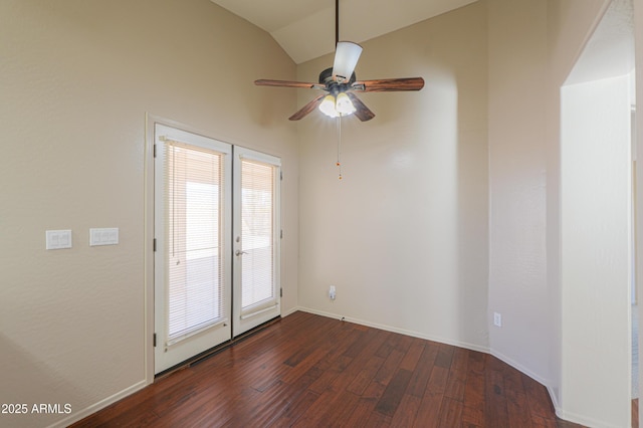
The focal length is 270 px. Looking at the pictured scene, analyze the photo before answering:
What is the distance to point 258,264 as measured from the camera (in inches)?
128

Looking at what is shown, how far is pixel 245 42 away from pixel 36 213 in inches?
102

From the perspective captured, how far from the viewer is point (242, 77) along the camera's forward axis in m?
3.03

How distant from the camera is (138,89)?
2.13 meters

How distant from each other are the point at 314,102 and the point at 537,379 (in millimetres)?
3038

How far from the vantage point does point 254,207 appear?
3.20 m

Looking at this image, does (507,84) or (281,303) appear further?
(281,303)

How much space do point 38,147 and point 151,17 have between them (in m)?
1.39

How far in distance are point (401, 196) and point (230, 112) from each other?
2128 millimetres

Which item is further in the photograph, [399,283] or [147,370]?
[399,283]

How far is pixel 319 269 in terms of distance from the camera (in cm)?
369

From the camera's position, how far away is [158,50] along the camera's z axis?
7.43 ft

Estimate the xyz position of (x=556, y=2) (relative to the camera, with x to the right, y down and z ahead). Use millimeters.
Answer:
(1742, -1570, 1969)

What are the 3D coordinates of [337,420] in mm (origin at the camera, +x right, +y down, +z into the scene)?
(107, 1415, 1816)

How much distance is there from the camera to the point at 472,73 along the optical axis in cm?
271

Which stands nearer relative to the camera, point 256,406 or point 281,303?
point 256,406

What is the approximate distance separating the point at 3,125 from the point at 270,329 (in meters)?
2.84

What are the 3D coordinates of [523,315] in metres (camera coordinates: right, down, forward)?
(1.79, 0.90, 2.34)

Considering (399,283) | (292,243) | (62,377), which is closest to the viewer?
(62,377)

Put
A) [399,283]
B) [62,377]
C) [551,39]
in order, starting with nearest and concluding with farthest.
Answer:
[62,377], [551,39], [399,283]

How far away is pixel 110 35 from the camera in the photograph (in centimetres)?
197

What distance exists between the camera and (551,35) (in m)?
2.09

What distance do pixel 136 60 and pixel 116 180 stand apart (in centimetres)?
98
